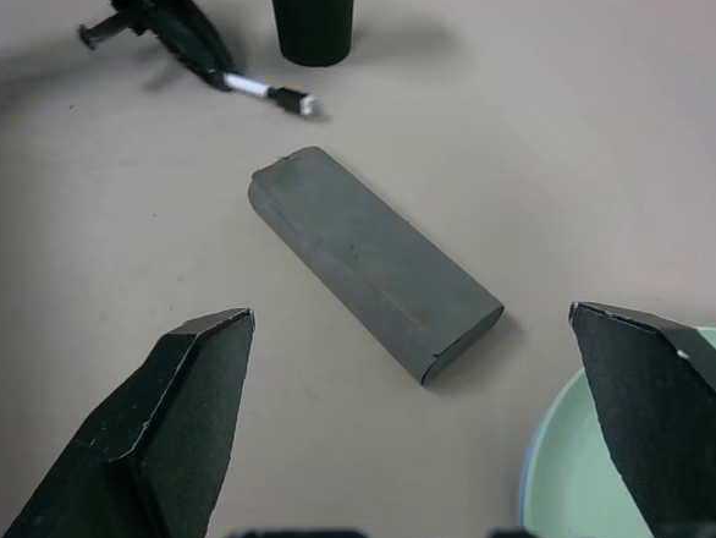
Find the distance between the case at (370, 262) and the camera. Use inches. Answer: Around 9.2 inches.
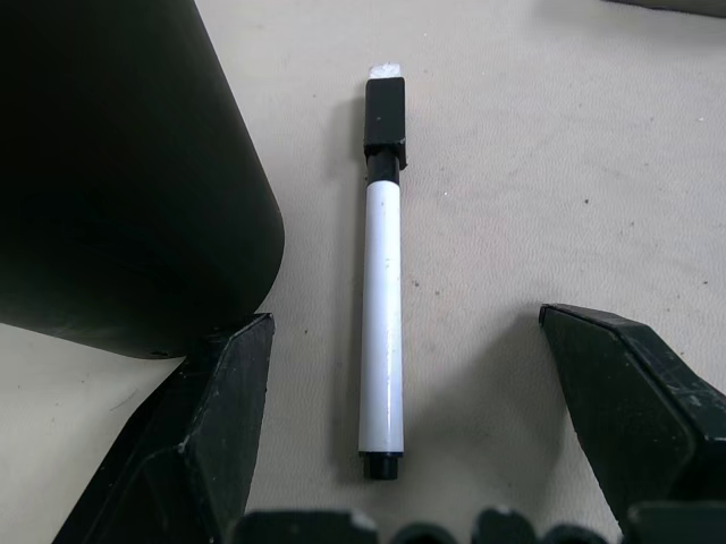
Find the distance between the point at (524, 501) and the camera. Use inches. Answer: Around 3.4 inches.
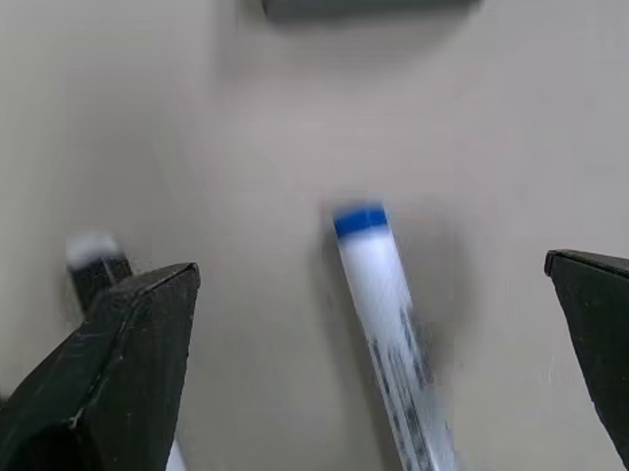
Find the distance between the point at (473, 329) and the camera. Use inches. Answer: Around 4.7 inches.
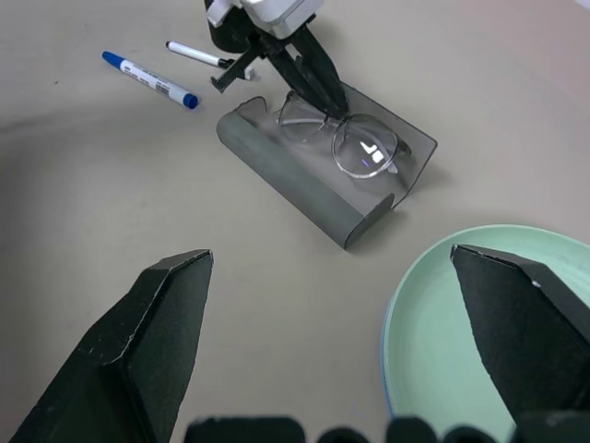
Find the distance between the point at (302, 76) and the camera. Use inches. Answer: Around 10.9 inches.
